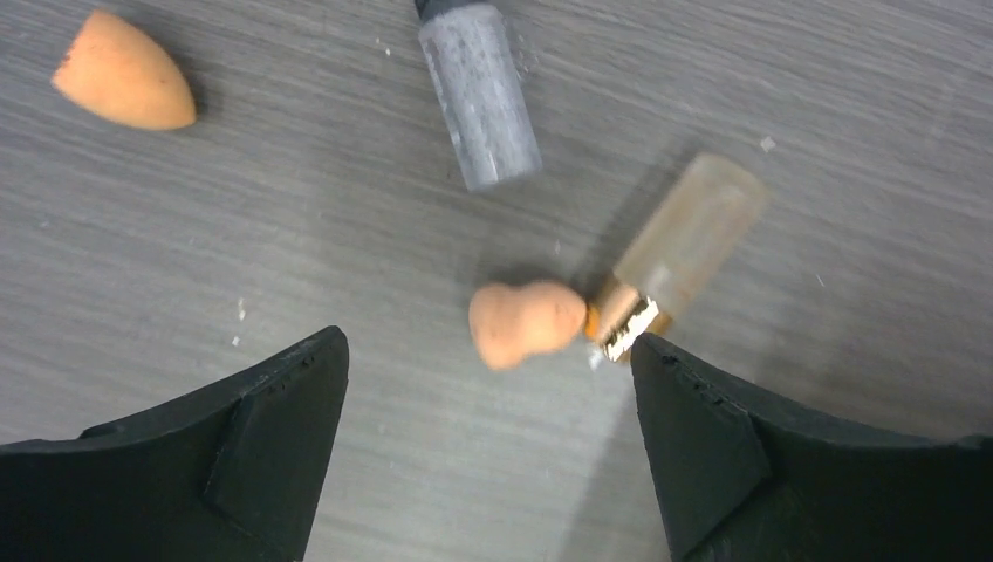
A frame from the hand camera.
> The arm must reach the bottle located at (694, 228), starting from the tan-orange sponge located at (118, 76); which direction across the image is that, right or left?
right
> If the gripper slid straight sideways into the tan-orange sponge, which side of the tan-orange sponge, as the camera sees it, would not take the hit, left or right?
left
> Would the bottle located at (694, 228) be in the half of this photo touching the neighbouring image if the neighbour went on the right?
yes
> After a quarter turn clockwise of the image, which of the bottle located at (694, 228) or the tan-orange sponge lies closer to the right edge?
the tan-orange sponge
